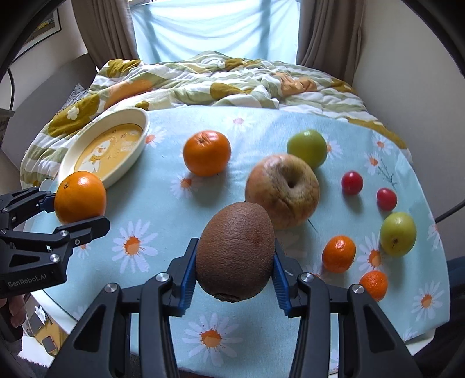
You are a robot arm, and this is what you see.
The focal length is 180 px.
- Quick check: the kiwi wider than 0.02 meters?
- Yes
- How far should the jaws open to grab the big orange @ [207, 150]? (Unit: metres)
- 0.056 meters
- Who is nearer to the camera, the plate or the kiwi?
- The kiwi
